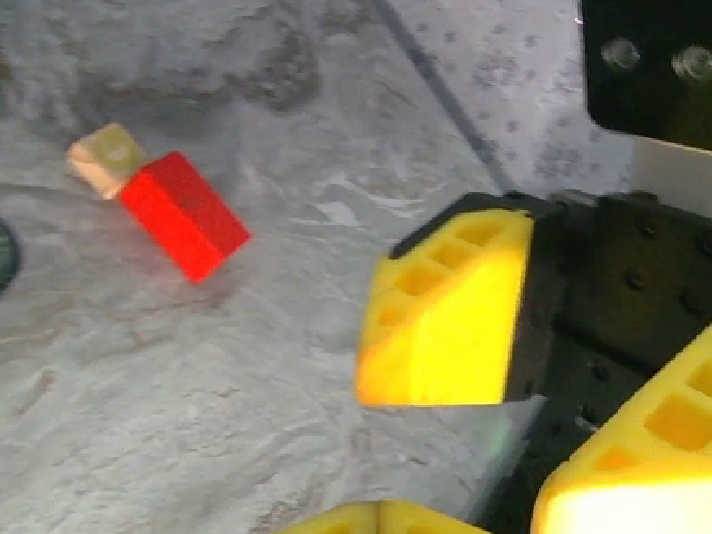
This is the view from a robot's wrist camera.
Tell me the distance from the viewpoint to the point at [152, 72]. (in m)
0.393 metres
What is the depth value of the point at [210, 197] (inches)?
13.2 inches
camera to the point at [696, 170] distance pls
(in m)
0.165 metres
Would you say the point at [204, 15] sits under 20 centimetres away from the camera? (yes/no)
no
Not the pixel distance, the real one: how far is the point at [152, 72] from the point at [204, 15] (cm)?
8.4 centimetres
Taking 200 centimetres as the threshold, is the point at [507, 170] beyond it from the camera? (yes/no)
no
